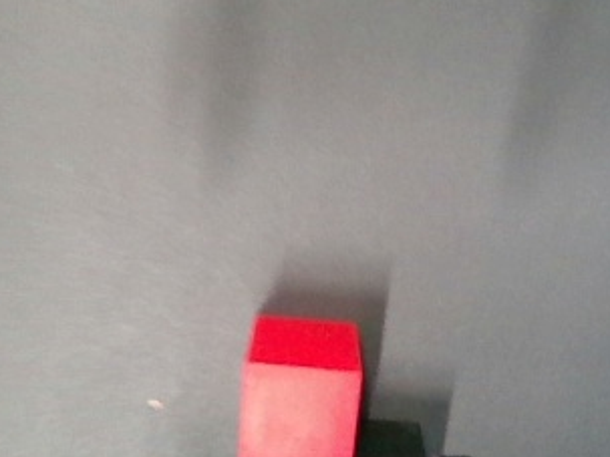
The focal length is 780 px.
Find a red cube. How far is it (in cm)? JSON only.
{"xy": [300, 387], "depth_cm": 21.6}
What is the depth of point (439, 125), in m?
0.239
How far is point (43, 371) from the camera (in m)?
0.269
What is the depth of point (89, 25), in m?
0.241
